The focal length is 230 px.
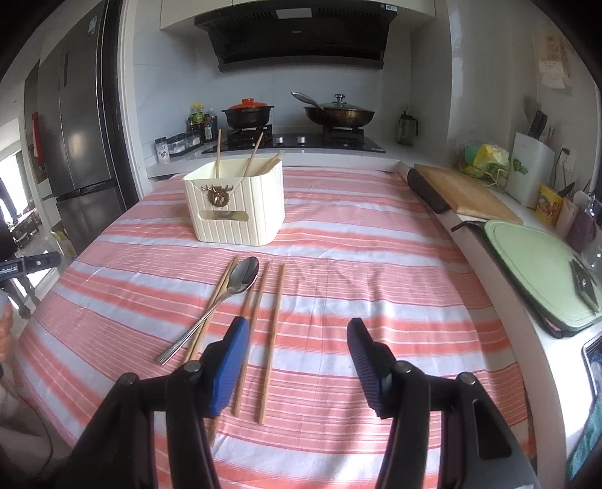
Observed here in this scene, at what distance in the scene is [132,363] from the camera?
0.209 meters

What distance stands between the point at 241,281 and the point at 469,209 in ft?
1.462

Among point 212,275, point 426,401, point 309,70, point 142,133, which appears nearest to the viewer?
point 426,401

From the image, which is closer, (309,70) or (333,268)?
(333,268)

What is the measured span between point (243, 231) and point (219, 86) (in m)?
1.235

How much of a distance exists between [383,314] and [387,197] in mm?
393

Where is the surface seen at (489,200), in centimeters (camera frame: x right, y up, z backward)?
(47.9, 14.7, -41.1)

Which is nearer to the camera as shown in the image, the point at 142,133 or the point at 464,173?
the point at 464,173

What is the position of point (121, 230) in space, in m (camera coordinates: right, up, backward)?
(-0.447, 0.074, -0.462)

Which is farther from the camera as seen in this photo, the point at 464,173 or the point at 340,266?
the point at 464,173

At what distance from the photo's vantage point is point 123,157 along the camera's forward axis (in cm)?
70.2

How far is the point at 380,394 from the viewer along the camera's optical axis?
6.8 centimetres

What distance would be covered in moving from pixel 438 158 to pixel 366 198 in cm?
56.2

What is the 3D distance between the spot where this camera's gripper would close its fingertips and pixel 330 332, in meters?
0.143

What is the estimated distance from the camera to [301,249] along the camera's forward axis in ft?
1.263

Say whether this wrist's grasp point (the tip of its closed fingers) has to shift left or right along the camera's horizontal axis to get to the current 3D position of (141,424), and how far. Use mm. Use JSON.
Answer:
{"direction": "left", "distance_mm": 52}

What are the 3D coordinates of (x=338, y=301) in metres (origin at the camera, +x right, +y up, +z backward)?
(0.054, -0.055, -0.294)

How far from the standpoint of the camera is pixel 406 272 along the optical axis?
331 mm

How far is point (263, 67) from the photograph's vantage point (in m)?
0.961

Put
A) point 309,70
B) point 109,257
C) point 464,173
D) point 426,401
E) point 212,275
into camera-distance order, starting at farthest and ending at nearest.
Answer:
1. point 309,70
2. point 464,173
3. point 109,257
4. point 212,275
5. point 426,401

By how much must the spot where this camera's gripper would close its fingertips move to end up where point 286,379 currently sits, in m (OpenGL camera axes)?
(-0.012, -0.085, -0.084)

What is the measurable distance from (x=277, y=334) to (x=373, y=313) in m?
0.121

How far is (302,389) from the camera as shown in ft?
0.669

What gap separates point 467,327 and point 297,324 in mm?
232

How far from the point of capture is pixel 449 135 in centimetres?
67.2

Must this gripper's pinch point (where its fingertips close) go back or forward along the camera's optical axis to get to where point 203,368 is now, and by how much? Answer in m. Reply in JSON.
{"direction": "back", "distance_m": 0.054}

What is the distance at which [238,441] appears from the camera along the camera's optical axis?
0.157 metres
